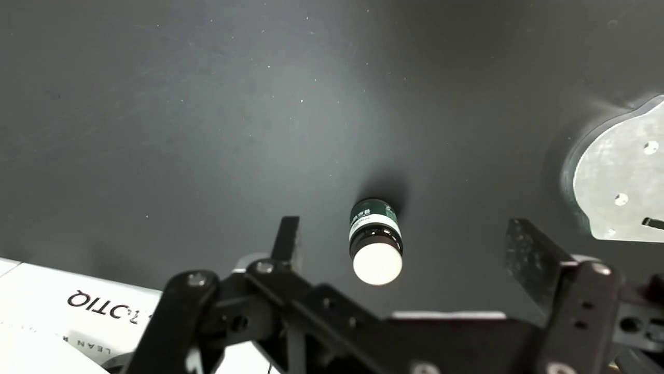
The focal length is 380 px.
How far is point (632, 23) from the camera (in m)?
0.429
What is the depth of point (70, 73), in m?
0.477
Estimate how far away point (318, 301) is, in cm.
9.2
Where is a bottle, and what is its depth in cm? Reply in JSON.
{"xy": [375, 228], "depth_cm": 44.3}
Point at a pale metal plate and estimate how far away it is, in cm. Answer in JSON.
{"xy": [623, 178], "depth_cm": 47.7}
